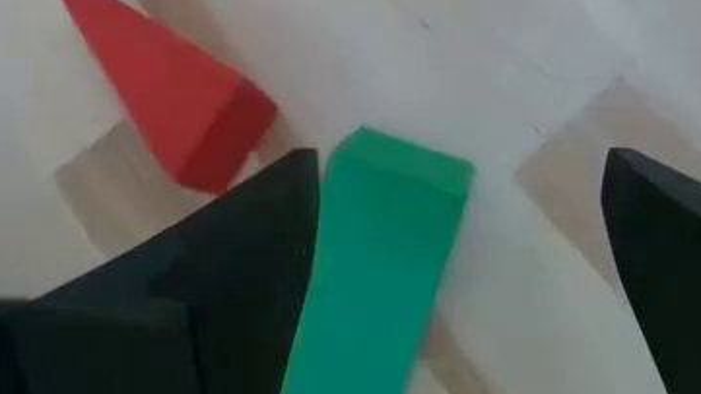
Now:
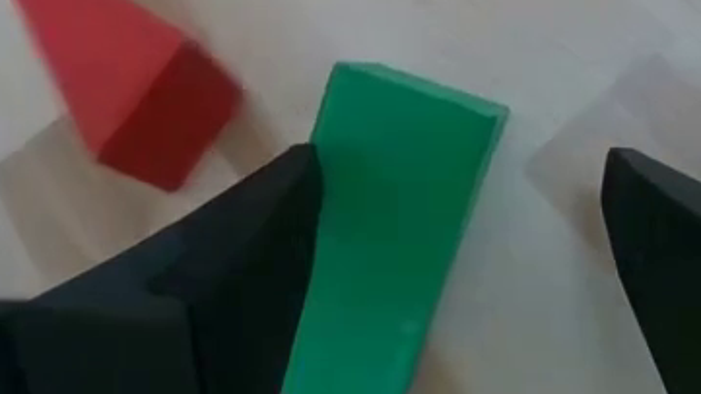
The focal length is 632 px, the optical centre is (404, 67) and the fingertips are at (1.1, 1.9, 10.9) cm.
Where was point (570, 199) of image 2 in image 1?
[551, 202]
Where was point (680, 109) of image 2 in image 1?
[639, 125]
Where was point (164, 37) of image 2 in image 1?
[223, 78]
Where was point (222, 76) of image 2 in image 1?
[263, 101]
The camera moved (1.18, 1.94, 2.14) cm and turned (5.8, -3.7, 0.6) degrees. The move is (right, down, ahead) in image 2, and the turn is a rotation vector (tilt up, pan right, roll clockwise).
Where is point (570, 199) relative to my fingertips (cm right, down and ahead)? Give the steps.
In image 1: (551, 202)
Lens distortion: small
Without the rotation = (551, 202) rotated by (-5.8, 3.7, -0.6) degrees = (601, 272)
Shift in y = 272 - 199 = 73 px
Pixels from centre = 272 - 67 = 205 px
Depth = (focal length · move down - pixels from centre · move ahead) / shift = (632 · 1.94 - 205 · 2.14) / 73 = (1226.08 - 438.7) / 73 = 787.38 / 73 = 10.8 cm
Right of the camera = (x - centre x) · depth / focal length = (570 - 404) · 10.8 / 632 = 2.8 cm
Down from the camera = (y - centre y) · depth / focal length = (199 - 67) · 10.8 / 632 = 2.3 cm
From the fingertips = (right, down, depth) - fingertips = (2.8, 2.3, 10.8) - (1.1, 1.9, 10.9) = (1.7, 0.4, -0.1) cm
Would closing now pinch that exact spot? yes
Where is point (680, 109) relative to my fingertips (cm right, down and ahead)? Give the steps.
In image 1: (639, 125)
Lens distortion: small
Without the rotation = (639, 125) rotated by (-5.8, 3.7, -0.6) degrees = (692, 190)
Shift in y = 190 - 109 = 81 px
Pixels from centre = 190 - 67 = 123 px
Depth = (focal length · move down - pixels from centre · move ahead) / shift = (632 · 1.94 - 123 · 2.14) / 81 = (1226.08 - 263.22) / 81 = 962.86 / 81 = 11.9 cm
Right of the camera = (x - centre x) · depth / focal length = (680 - 404) · 11.9 / 632 = 5.2 cm
Down from the camera = (y - centre y) · depth / focal length = (109 - 67) · 11.9 / 632 = 0.8 cm
From the fingertips = (right, down, depth) - fingertips = (5.2, 0.8, 11.9) - (1.1, 1.9, 10.9) = (4.1, -1.1, 1.0) cm
Would closing now pinch that exact spot? maybe
